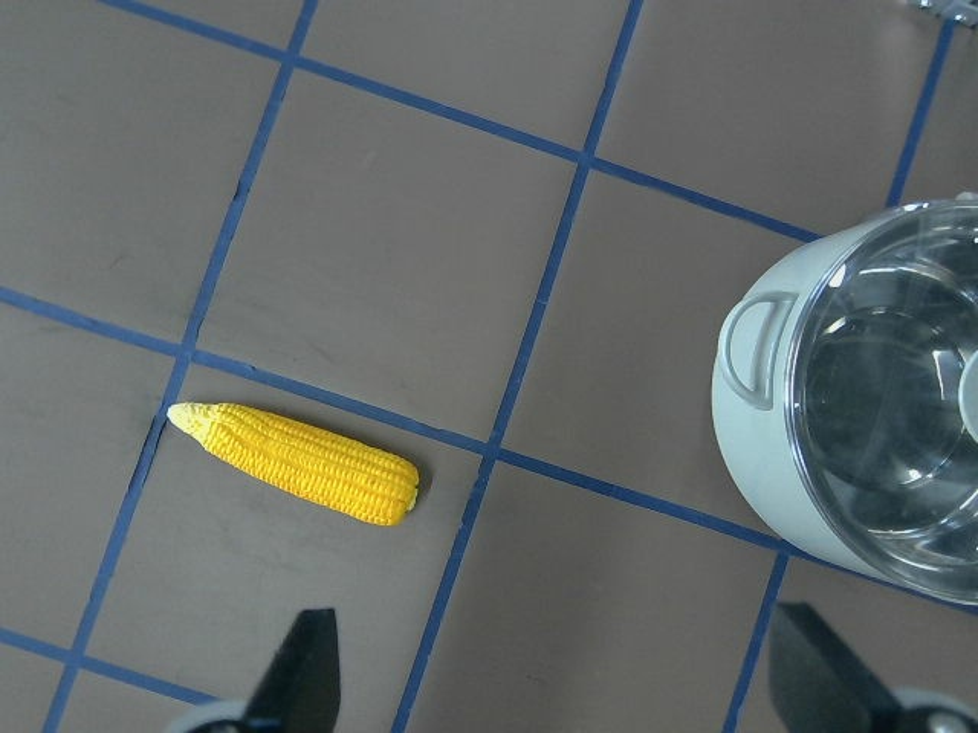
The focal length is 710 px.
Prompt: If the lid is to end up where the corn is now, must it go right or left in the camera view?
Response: left

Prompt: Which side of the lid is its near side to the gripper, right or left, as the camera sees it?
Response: left

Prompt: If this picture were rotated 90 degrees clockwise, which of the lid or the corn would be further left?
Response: the corn

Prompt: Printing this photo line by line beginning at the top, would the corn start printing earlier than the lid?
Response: no

